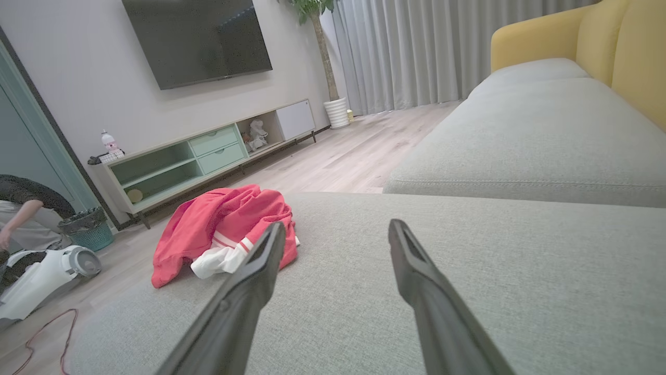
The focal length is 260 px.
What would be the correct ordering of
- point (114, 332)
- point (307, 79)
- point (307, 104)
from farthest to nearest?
point (307, 79) → point (307, 104) → point (114, 332)

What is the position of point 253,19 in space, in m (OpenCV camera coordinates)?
(-0.809, -1.905, 2.528)

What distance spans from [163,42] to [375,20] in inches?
104.46

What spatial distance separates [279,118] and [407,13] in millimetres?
2170

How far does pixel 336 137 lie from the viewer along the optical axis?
3032 millimetres

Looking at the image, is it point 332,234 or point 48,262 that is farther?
point 48,262

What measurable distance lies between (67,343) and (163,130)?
5.491 ft

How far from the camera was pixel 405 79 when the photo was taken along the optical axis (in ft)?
11.45

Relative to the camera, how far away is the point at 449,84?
3227 millimetres

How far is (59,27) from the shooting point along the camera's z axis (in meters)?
1.50

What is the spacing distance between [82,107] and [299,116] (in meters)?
1.77

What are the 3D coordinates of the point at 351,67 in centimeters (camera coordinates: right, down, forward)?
(27.6, -212.1, 383.4)

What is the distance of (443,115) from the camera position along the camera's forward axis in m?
2.64

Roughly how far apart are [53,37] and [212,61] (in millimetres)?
1049

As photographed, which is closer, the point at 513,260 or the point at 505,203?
the point at 513,260

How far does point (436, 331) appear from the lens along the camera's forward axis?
6.5cm

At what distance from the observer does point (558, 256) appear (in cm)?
22.7

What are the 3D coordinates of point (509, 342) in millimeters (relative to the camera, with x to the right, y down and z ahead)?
(121, 93, 173)

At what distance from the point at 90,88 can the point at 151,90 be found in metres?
0.39

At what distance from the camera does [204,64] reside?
218.5cm

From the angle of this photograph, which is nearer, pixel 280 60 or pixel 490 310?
pixel 490 310

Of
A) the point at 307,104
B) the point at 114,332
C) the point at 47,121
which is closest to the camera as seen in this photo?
the point at 114,332

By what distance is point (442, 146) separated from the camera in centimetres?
65.2
